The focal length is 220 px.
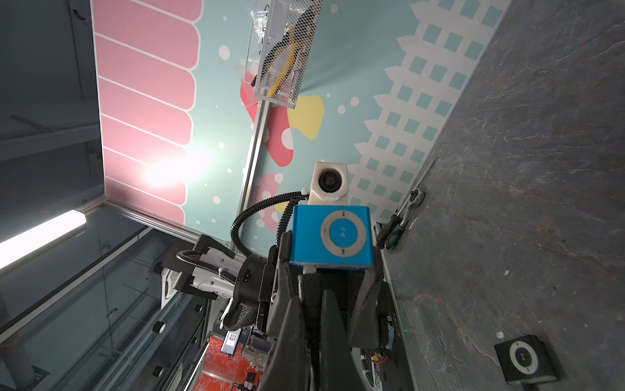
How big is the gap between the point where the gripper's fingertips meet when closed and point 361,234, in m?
0.041

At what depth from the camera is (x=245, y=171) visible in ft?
2.118

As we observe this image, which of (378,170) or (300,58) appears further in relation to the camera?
(378,170)

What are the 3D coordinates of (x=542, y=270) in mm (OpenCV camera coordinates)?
(224, 72, 207)

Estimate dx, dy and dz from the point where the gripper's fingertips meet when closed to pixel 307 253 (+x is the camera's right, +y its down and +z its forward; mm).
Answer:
(-1, -23, 7)

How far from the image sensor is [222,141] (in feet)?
2.137

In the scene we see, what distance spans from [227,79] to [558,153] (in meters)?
0.640

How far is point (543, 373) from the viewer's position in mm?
174

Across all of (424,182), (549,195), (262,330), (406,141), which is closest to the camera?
(262,330)

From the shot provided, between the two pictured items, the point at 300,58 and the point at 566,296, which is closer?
the point at 566,296

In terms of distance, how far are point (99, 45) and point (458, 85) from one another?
947 mm

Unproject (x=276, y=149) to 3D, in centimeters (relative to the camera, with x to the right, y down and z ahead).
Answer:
(-8.9, -10.9, 63.1)

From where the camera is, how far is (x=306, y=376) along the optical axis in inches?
2.93

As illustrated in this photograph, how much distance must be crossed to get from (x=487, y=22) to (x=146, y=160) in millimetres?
976

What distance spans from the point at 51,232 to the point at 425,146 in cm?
103.6

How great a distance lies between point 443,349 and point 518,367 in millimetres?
108

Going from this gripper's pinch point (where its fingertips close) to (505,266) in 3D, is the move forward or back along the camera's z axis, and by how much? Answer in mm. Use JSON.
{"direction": "forward", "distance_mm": 148}

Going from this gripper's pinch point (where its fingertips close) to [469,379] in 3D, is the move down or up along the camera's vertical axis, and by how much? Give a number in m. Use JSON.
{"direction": "down", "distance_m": 0.144}

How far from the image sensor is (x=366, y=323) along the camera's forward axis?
13.2cm

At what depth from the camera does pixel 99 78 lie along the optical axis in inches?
25.10

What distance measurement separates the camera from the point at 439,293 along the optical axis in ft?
1.067

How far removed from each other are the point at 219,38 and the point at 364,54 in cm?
36.2

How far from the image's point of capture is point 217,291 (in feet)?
1.151

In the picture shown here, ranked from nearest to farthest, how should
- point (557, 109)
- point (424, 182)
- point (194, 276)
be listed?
1. point (557, 109)
2. point (194, 276)
3. point (424, 182)

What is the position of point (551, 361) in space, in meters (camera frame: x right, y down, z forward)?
(0.202, 0.133, 0.180)

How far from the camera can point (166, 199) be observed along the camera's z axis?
762 millimetres

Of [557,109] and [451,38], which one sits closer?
[557,109]
